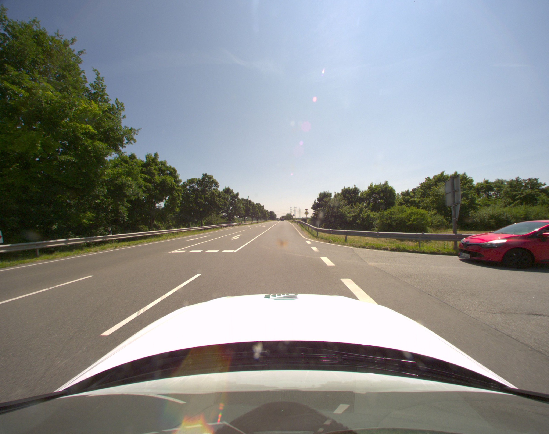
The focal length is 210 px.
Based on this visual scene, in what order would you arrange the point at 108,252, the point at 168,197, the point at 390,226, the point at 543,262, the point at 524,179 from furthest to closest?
the point at 524,179 > the point at 390,226 > the point at 168,197 > the point at 108,252 > the point at 543,262

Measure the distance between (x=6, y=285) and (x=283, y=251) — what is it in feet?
27.4

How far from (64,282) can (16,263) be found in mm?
5355

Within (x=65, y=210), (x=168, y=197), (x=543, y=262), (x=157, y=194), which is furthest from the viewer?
(x=168, y=197)

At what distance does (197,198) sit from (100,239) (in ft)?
68.2

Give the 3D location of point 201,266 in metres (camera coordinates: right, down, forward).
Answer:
(-2.49, 1.62, 6.64)

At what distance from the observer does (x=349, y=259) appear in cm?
751

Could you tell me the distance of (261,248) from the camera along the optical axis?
11098 mm

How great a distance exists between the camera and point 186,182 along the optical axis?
33160 millimetres

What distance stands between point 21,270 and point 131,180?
8.69m

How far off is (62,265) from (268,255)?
7.53 metres

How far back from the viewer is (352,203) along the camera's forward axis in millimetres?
38965

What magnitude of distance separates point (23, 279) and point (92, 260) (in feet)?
8.86

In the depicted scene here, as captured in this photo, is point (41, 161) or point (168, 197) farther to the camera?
point (168, 197)

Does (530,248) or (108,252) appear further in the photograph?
(108,252)

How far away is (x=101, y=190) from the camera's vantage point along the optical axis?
11704mm

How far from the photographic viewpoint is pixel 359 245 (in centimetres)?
1111

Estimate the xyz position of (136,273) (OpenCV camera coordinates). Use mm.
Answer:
(-4114, 1636, 5953)

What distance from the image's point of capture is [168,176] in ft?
70.5

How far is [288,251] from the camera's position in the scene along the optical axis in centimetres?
979

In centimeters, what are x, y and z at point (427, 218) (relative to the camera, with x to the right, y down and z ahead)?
(1918, 32, 2646)

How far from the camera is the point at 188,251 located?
396 inches

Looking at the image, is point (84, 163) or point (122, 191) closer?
point (84, 163)
